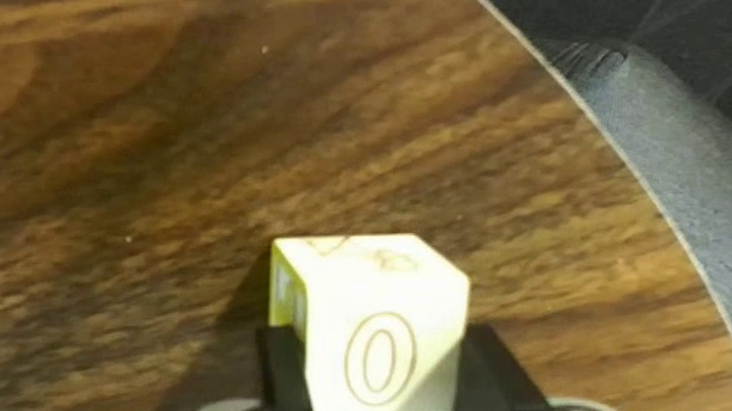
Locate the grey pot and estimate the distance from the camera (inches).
can't see any grey pot
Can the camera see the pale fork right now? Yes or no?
no
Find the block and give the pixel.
(383,320)
